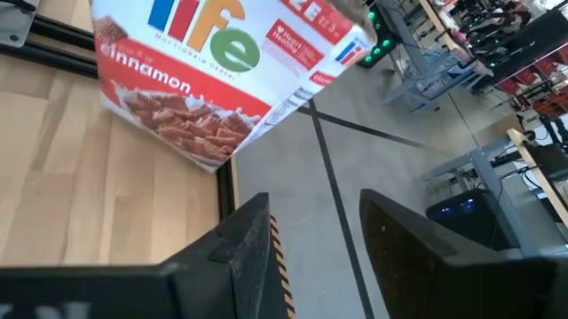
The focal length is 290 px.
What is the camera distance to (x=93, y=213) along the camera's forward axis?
359 millimetres

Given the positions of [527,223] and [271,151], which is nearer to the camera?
[271,151]

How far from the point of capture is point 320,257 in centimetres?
165.4

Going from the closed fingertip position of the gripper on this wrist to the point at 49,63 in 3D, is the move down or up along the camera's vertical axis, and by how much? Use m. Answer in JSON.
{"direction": "up", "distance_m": 0.156}

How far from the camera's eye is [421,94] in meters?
3.449

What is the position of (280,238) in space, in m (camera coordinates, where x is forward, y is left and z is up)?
(1.550, 0.019, -0.430)

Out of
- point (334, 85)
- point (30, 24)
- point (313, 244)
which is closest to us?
point (30, 24)

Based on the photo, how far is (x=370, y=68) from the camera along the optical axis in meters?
3.550

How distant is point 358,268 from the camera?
178.5 centimetres

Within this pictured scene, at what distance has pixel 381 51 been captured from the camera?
326.4 cm

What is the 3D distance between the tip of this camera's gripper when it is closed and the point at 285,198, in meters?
1.613

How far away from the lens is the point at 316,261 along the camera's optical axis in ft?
5.322

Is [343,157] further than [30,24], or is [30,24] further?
[343,157]

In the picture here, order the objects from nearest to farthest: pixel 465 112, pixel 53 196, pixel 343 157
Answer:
1. pixel 53 196
2. pixel 343 157
3. pixel 465 112

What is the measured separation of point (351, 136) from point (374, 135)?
40.0 cm

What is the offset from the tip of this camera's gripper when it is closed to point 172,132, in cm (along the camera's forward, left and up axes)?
(28.8, 16.4, 5.5)

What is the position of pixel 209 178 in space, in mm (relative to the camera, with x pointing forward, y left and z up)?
(480, 124, -32)

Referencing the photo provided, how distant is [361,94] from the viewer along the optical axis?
3047mm

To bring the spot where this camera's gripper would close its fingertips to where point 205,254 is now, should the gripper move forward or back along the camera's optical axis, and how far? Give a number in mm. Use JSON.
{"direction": "back", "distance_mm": 48}

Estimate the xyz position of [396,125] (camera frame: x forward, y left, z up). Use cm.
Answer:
(318.2, -125.0, 37.5)

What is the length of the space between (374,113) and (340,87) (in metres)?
0.475

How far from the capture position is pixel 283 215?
1.640m

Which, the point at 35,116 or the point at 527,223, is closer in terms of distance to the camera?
the point at 35,116

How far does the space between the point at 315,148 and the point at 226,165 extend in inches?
65.07

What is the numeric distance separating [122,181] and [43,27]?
0.257m

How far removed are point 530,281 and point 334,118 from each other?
2.497 metres

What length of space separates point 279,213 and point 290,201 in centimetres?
12.5
